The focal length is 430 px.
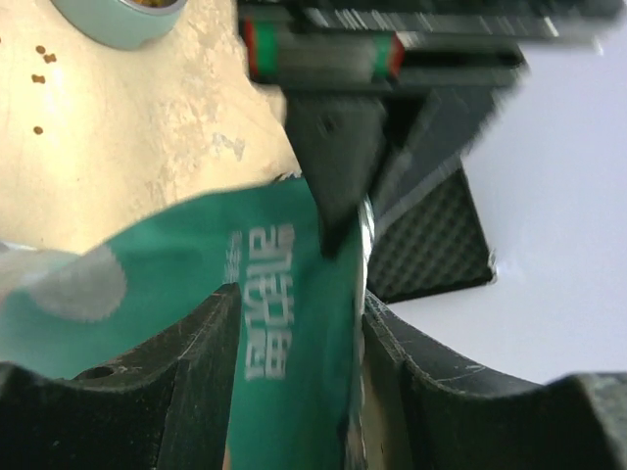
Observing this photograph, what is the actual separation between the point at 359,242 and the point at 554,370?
2.133 feet

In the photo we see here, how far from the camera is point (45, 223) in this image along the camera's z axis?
14.83 inches

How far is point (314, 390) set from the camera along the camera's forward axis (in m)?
0.139

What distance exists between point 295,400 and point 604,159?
0.613 meters

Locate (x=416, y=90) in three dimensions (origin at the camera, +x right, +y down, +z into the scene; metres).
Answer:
(0.023, -0.032, 0.096)

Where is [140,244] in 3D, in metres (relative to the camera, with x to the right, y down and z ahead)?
(-0.079, 0.004, 0.192)

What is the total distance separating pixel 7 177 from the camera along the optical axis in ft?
1.165

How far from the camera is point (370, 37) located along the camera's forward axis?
83 mm

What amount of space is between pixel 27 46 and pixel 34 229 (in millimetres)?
167

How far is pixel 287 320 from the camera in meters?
0.154

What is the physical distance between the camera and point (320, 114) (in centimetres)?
9.8

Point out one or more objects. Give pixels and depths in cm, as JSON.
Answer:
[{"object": "pale green bowl", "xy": [119, 20], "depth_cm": 40.0}]

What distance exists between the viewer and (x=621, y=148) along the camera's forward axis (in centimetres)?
57.0

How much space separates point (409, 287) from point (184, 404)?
0.676m

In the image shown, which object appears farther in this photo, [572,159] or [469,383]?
[572,159]

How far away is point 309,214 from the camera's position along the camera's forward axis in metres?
0.167

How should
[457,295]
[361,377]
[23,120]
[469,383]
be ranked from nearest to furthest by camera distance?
[469,383], [361,377], [23,120], [457,295]

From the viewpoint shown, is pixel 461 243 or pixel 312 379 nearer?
pixel 312 379
